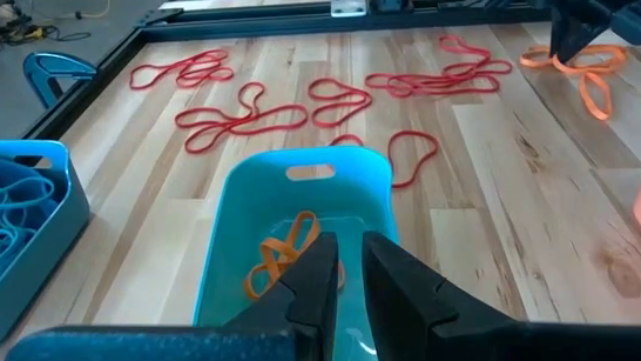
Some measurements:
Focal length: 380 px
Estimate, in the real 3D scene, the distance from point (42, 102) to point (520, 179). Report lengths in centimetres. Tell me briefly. As the crow flies, point (42, 102) to point (520, 179) is 55.3 centimeters.
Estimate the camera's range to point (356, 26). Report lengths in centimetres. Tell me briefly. The picture puts point (356, 26) at a depth of 53.8 centimeters.
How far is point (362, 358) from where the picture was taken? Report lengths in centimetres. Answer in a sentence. In this image, the depth of point (362, 358) is roughly 20.8 centimeters.
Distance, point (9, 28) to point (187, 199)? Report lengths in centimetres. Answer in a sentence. The direct distance between point (9, 28) and point (187, 199) works out to 408.0 centimeters.
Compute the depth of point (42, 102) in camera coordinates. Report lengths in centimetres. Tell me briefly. Point (42, 102) appears at a camera distance of 48.0 centimeters.
